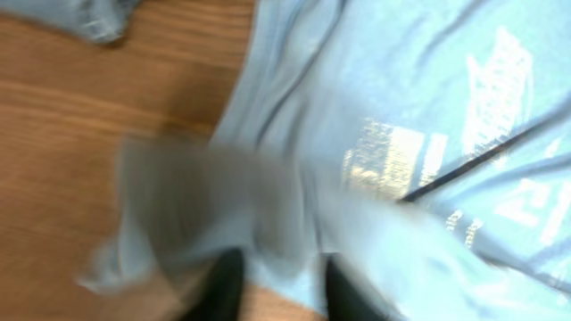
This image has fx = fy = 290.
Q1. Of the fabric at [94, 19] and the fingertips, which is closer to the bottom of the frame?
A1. the fingertips

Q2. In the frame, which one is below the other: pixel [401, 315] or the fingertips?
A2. pixel [401, 315]

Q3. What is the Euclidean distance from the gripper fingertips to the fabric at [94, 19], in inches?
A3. ~7 in

